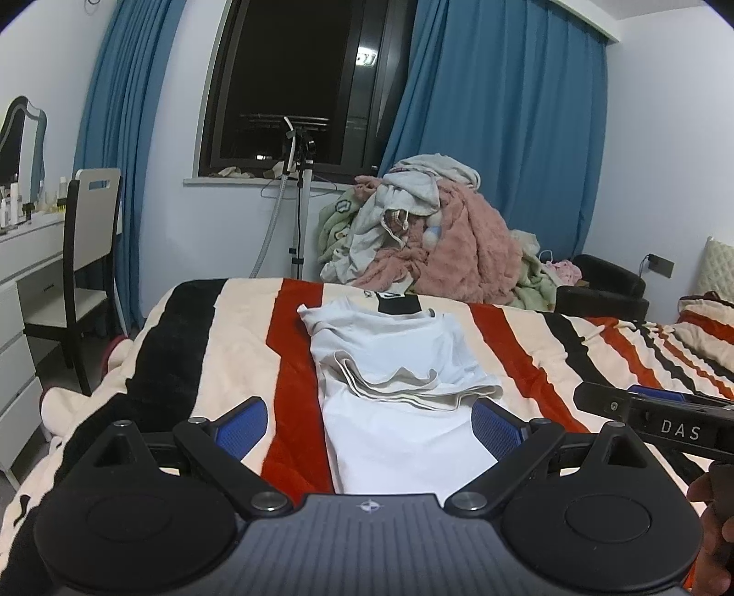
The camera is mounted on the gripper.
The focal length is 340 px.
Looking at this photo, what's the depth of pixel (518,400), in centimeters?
46.9 centimeters
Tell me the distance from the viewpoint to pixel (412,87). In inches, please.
56.9 inches
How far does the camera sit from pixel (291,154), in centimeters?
133.7 centimeters
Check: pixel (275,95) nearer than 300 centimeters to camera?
yes
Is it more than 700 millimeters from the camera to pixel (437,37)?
yes
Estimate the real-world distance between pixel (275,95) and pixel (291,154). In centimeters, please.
57.5 centimeters
